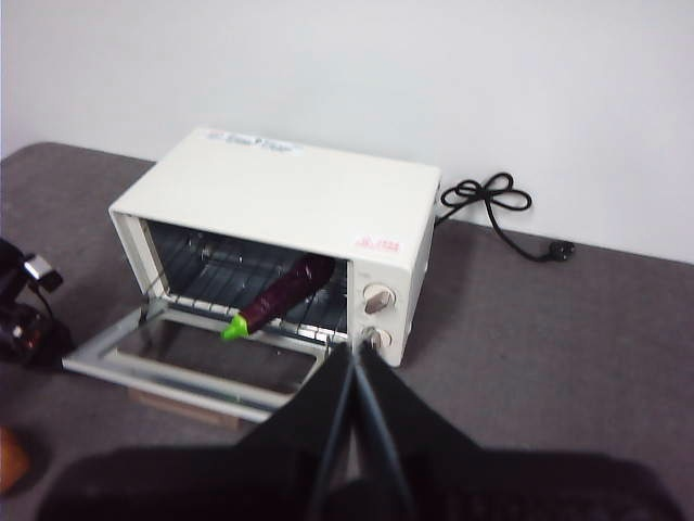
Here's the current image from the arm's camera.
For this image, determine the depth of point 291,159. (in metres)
0.66 m

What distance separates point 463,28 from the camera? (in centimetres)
70 cm

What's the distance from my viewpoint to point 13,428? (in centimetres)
57 cm

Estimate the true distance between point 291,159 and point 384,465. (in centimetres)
60 cm

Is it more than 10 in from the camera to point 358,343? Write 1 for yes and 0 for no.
1

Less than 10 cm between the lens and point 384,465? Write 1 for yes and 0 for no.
1

